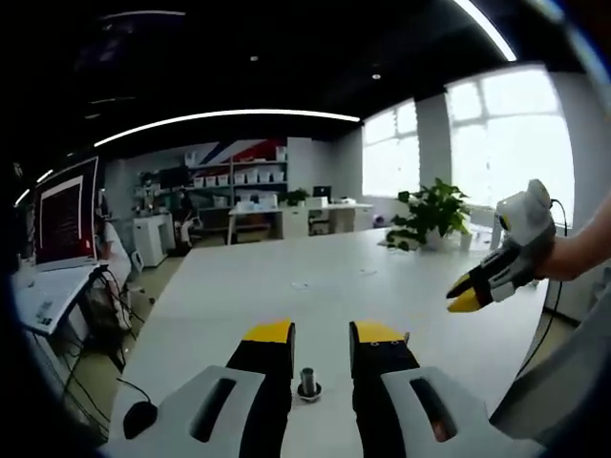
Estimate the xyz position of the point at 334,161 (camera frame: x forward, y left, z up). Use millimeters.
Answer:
(6007, -489, 2219)

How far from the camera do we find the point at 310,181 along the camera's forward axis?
5.888m

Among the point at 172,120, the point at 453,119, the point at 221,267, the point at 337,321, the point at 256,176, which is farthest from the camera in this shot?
the point at 256,176

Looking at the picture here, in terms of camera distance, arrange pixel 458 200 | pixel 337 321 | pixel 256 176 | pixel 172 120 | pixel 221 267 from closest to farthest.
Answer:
pixel 337 321
pixel 221 267
pixel 458 200
pixel 172 120
pixel 256 176

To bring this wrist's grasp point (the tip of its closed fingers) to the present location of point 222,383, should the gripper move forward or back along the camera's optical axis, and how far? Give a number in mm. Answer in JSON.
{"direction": "back", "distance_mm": 75}

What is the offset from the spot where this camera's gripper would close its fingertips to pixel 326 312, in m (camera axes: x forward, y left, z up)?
(0.346, -0.020, -0.144)

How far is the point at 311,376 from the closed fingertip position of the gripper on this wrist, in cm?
16.5

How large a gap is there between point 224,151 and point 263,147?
1205 mm

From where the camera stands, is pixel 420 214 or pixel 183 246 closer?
pixel 420 214

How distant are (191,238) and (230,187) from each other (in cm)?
185.8

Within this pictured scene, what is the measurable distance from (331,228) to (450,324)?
4.097 metres

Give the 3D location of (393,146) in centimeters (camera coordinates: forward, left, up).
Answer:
(357.4, -149.1, 172.6)

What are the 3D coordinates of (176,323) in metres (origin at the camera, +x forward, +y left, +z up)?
(0.371, 0.353, -0.224)

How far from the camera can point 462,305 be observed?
0.198 metres

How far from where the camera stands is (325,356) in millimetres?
325

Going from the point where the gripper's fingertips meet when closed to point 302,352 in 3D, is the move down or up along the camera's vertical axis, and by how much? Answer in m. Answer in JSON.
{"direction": "down", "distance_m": 0.176}

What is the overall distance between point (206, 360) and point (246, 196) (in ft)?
18.528

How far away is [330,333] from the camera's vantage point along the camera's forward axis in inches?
15.40

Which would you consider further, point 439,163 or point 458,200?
point 439,163

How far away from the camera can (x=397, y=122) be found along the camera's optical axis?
3.352 metres

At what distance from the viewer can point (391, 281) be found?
0.623 meters

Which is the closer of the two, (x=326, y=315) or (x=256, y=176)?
(x=326, y=315)

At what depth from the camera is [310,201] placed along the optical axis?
344.4cm

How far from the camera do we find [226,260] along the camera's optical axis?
2.727ft

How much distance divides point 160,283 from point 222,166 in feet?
13.547

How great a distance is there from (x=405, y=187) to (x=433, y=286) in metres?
3.274

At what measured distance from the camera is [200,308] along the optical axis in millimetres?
454
